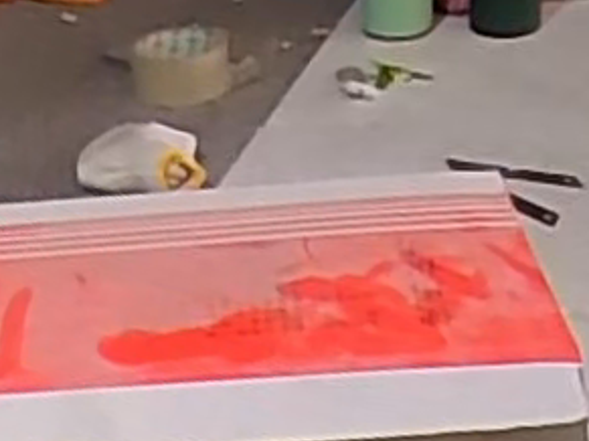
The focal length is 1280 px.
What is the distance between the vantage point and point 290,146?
106.0 cm

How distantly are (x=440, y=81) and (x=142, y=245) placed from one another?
763mm

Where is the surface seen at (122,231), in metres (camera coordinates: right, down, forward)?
(-0.057, 0.004, 0.427)

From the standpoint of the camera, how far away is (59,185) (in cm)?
108.9

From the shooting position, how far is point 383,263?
0.400 metres

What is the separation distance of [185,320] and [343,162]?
66.7cm

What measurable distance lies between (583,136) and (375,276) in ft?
2.279

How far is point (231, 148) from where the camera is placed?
1.068 meters

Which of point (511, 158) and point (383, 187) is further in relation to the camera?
point (511, 158)

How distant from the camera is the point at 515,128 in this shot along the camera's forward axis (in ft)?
3.468

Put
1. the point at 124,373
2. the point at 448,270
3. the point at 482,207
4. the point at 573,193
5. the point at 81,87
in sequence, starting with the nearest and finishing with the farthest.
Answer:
the point at 124,373
the point at 448,270
the point at 482,207
the point at 573,193
the point at 81,87

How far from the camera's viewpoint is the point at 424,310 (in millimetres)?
378

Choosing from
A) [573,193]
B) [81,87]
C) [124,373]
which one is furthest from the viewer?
[81,87]

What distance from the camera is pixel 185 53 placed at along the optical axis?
1159mm

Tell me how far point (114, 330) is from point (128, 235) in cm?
5.8

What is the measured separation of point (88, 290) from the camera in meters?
0.396

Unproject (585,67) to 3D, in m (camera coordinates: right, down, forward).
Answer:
(0.258, -0.137, 1.197)

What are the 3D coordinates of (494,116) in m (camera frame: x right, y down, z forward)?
(0.161, -0.085, 1.075)

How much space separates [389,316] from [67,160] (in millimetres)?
754

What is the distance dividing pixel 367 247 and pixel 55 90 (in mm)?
836

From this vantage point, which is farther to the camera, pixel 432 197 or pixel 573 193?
pixel 573 193

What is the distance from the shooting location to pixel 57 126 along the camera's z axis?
113.3 cm

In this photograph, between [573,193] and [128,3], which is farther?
[128,3]
